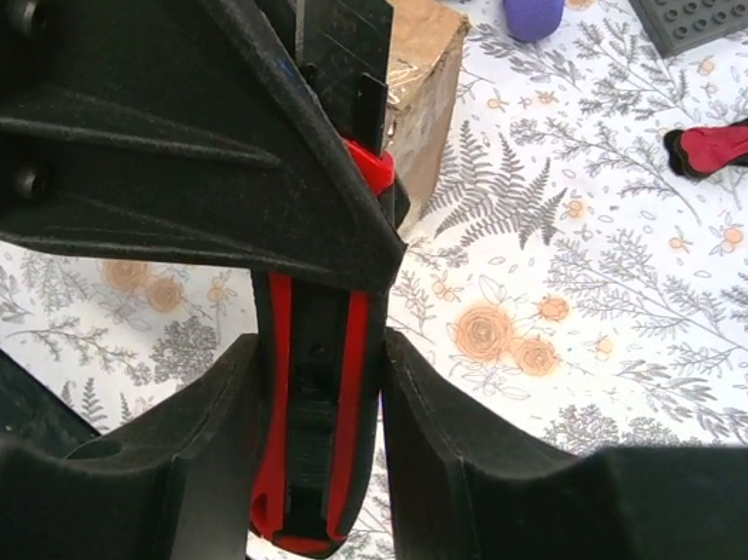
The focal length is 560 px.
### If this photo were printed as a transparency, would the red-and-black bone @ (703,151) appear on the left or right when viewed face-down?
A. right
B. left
B. left

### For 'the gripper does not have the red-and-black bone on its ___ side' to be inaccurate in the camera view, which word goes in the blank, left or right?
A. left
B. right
B. right

